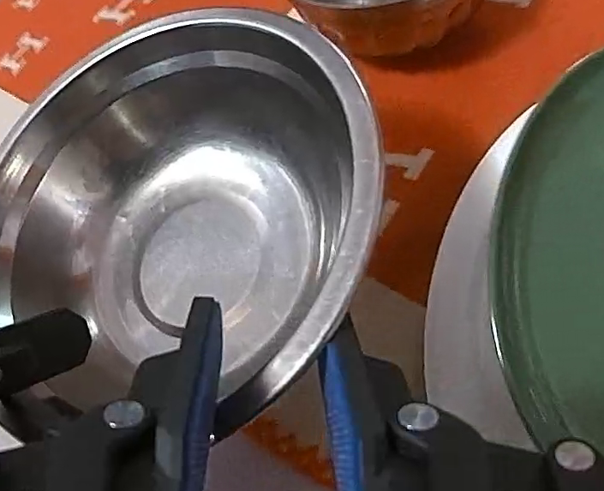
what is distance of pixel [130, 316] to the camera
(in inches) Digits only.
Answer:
7.4
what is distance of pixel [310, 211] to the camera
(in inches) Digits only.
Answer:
6.8
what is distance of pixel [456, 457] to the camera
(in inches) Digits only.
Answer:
2.9
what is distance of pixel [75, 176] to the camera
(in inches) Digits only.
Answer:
7.7
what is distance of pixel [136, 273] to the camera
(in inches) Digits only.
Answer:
7.6
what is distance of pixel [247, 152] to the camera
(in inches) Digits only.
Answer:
7.5
